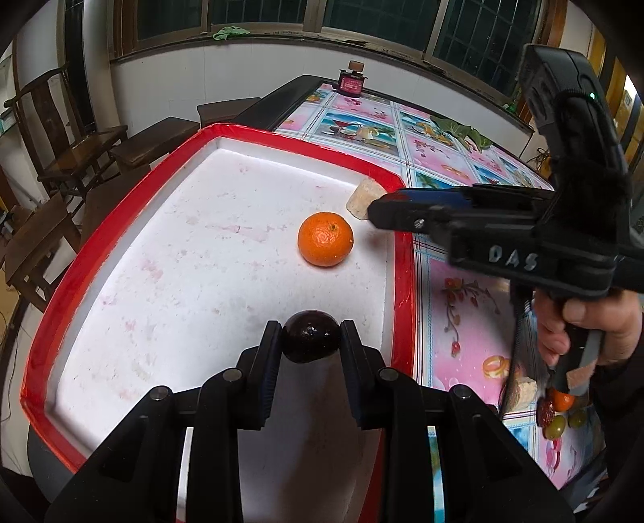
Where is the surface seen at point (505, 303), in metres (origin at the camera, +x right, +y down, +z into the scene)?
(0.195, 0.039, 0.188)

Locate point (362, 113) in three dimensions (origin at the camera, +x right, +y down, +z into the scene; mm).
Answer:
(104, -293, 412)

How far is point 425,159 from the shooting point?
32.7 cm

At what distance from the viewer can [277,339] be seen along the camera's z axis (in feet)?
0.34

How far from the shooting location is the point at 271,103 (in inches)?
14.90

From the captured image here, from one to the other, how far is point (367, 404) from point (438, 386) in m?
0.11

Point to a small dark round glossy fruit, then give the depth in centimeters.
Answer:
(310, 337), 11.0 centimeters

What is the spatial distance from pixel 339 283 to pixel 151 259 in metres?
0.13

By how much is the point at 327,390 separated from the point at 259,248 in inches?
4.12

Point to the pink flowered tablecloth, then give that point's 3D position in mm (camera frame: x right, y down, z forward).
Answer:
[462,322], at (125, 48, 171)

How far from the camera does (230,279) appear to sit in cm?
15.4

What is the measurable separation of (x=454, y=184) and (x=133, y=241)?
1.261 feet

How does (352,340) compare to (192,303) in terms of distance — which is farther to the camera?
(192,303)

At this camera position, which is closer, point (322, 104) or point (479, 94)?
point (322, 104)

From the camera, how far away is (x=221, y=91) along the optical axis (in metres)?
1.12

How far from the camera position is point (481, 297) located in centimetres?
18.8

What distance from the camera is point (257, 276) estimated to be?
160mm

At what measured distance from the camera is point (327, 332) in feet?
0.37

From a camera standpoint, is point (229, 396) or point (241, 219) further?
point (241, 219)
